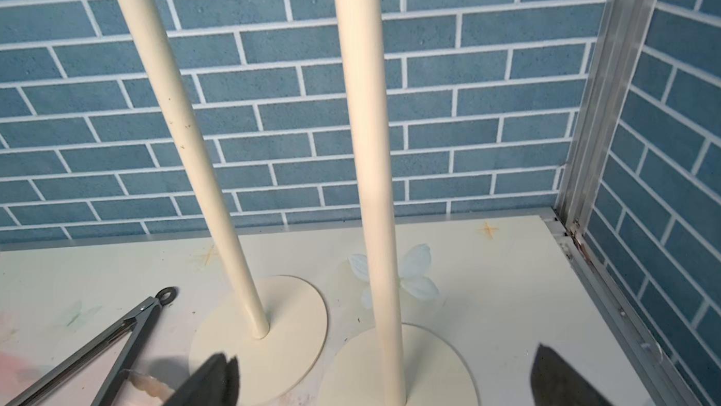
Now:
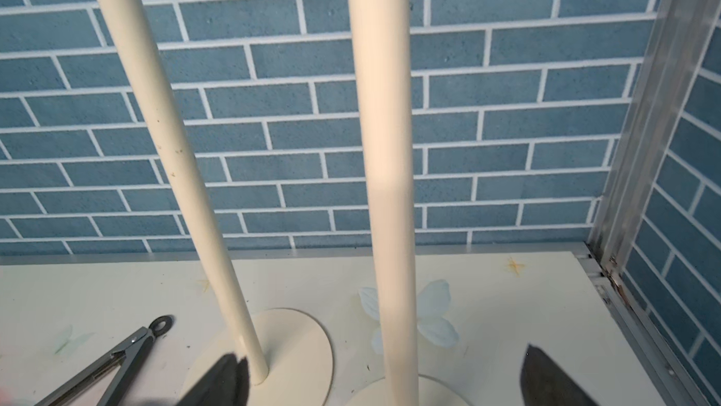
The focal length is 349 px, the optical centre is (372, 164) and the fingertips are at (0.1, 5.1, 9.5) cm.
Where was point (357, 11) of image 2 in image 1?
[341, 11]
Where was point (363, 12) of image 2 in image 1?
[345, 13]
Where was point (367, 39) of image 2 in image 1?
[350, 38]
